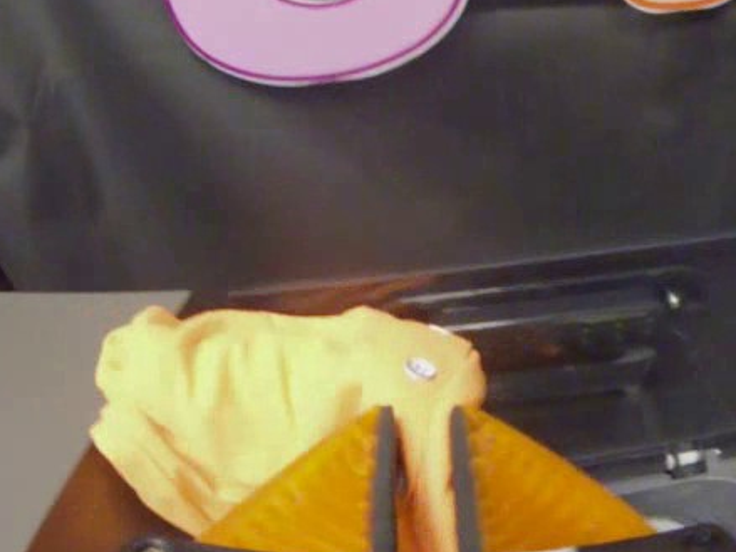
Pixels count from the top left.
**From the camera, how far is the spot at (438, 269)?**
about 277 mm

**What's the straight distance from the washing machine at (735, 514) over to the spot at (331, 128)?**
about 487 mm

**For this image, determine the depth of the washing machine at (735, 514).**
about 316 mm

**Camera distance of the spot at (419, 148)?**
about 435 mm

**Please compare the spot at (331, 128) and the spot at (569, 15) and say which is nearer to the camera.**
the spot at (569, 15)

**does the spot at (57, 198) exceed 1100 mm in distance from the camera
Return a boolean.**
false

